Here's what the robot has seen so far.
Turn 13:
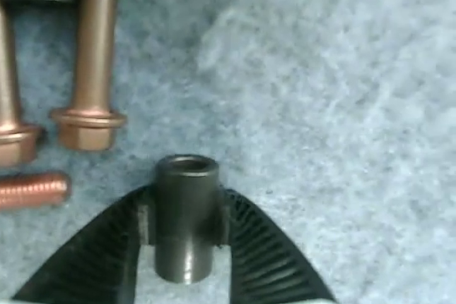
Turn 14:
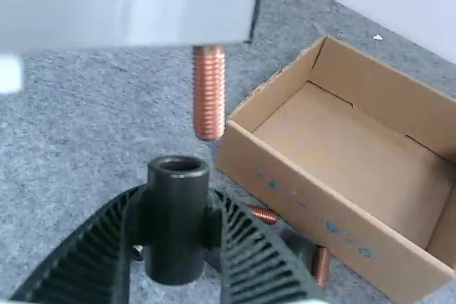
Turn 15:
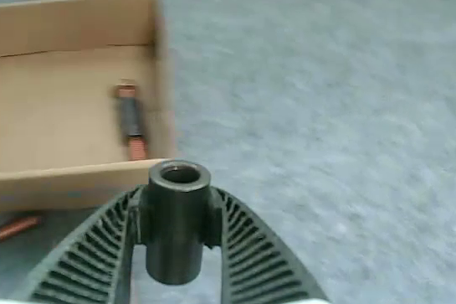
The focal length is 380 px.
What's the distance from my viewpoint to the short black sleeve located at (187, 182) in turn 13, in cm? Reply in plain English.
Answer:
Relative to the camera, the short black sleeve located at (187, 182) in turn 13 sits at a depth of 10.3 centimeters.
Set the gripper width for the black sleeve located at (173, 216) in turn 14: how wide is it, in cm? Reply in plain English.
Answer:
The black sleeve located at (173, 216) in turn 14 is approximately 1.8 centimeters in width.
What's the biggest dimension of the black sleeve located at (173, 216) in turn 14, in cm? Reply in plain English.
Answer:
Taking its longest dimension, the black sleeve located at (173, 216) in turn 14 measures about 3.9 centimeters.
